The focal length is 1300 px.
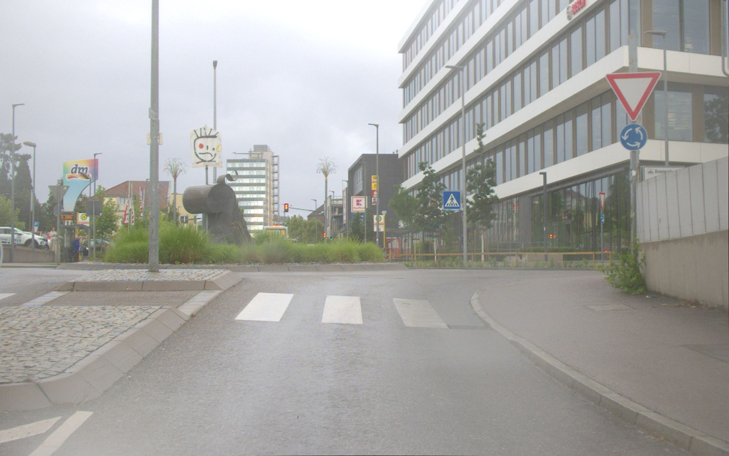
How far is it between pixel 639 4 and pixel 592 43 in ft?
1.79

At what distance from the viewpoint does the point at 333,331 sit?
1451cm

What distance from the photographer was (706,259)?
54.3 feet

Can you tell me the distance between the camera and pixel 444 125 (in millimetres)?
52779

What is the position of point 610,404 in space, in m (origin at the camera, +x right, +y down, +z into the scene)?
(1.87, 1.35, 9.77)

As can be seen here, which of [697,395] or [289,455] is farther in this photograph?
[697,395]

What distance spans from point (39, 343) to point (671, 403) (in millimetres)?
5452

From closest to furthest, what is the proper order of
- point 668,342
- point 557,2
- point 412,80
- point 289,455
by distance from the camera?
point 289,455 → point 557,2 → point 668,342 → point 412,80

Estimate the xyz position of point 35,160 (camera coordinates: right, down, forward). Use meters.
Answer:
(-2.41, -0.46, 9.60)

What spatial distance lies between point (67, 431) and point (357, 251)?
25.5 m

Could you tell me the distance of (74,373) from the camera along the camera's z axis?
960 centimetres

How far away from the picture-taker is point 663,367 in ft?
38.1

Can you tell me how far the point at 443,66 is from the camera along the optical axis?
52442 millimetres

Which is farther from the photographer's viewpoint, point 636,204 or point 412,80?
point 412,80

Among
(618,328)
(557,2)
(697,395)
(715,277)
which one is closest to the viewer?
(697,395)

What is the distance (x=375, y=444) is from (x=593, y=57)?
198 inches

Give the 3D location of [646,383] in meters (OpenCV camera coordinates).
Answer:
(2.30, 1.29, 10.52)

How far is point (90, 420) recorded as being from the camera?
31.1ft

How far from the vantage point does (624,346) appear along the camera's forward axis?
13.1 m

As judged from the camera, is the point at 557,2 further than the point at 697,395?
Yes

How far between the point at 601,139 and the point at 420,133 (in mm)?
40779

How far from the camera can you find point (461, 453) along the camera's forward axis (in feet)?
26.9

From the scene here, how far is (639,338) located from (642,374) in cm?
287
